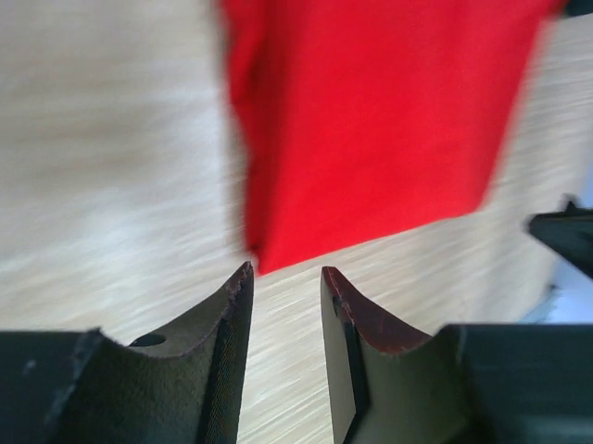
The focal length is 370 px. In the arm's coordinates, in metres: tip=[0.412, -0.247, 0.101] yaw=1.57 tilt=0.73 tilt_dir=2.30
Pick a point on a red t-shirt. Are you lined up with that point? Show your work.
Red t-shirt: pixel (370, 120)
Where the gripper would land if lowered vertically: (209, 205)
Gap right in the picture ≈ 0.101 m
Gap up in the picture ≈ 0.045 m
Picture right, in the arm's axes = (cos(yaw), sin(yaw)) = (cos(1.57), sin(1.57)) = (0.001, 1.000)
Picture up, in the arm's axes = (-sin(yaw), cos(yaw)) = (-1.000, 0.001)
Move = gap right * picture right + gap up * picture up = 0.101 * (0.001, 1.000) + 0.045 * (-1.000, 0.001) = (-0.045, 0.101) m
Goal = tip + move = (0.412, -0.247) + (-0.045, 0.101) = (0.367, -0.146) m
Length of the move = sqrt((-0.045)^2 + 0.101^2) = 0.111 m
Lined up (within 0.02 m)? 0.111 >= 0.02, so no
